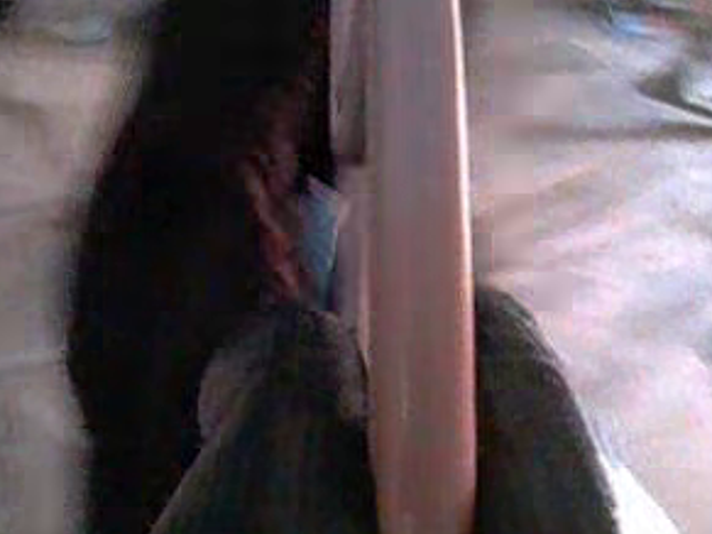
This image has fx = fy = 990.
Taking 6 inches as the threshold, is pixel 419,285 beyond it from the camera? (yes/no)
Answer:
no
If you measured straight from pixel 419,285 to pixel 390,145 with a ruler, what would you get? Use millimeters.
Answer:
10 millimeters
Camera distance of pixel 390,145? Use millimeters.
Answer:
68 millimeters
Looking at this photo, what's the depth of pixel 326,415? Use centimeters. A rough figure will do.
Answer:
6 centimeters
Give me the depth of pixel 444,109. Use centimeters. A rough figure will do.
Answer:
7 centimeters
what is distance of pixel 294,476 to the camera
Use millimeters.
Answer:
60 millimeters
